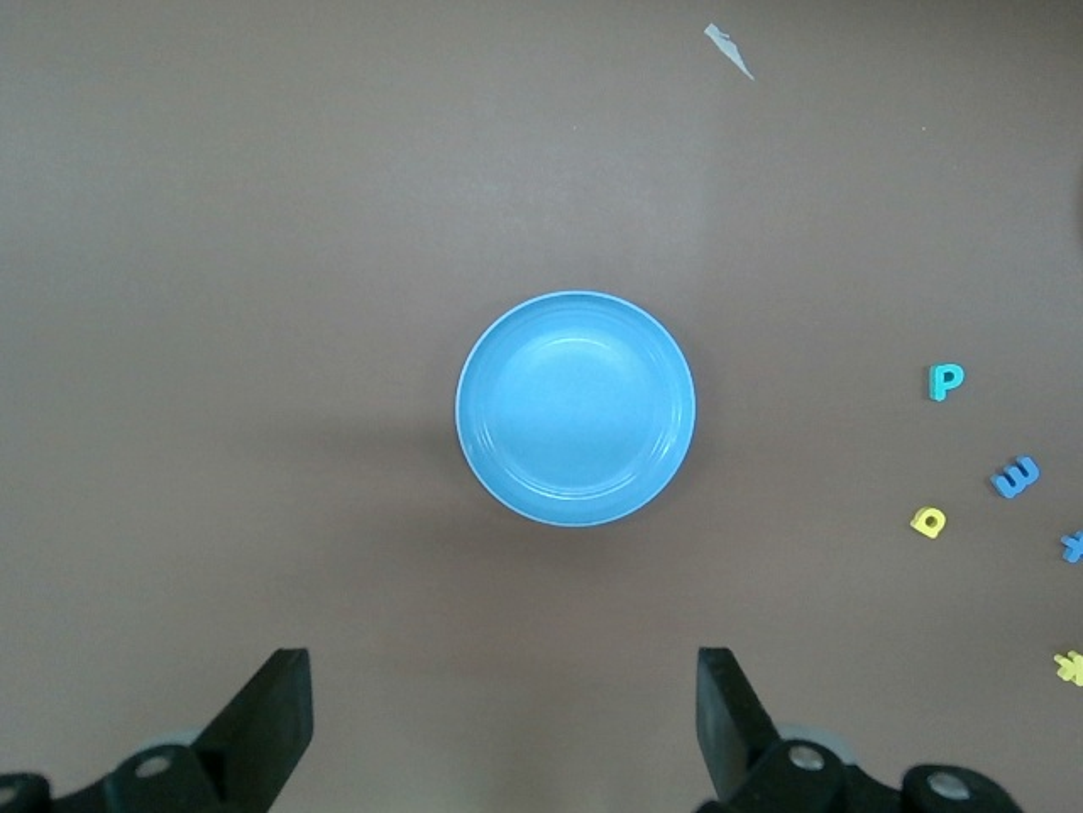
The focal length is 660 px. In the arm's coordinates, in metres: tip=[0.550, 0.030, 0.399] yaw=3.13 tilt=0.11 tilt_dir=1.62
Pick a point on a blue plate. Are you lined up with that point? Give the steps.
Blue plate: pixel (576, 409)
Going straight down, the gripper lands at: (531, 393)
Offset right in the image ~ 0.037 m
Offset up in the image ~ -0.014 m
Image right, in the arm's axes = (cos(yaw), sin(yaw)) = (cos(3.13), sin(3.13)) = (-1.000, 0.012)
Image up, in the arm's axes = (-sin(yaw), cos(yaw)) = (-0.012, -1.000)
Move = offset right * image right + offset up * image up = 0.037 * (-1.000, 0.012) + (-0.014) * (-0.012, -1.000) = (-0.037, 0.014) m
Goal = tip + move = (0.550, 0.030) + (-0.037, 0.014) = (0.513, 0.044) m
Length of the move = sqrt((-0.037)**2 + 0.014**2) = 0.040 m
Lined up (within 0.02 m)? 0.040 >= 0.02, so no
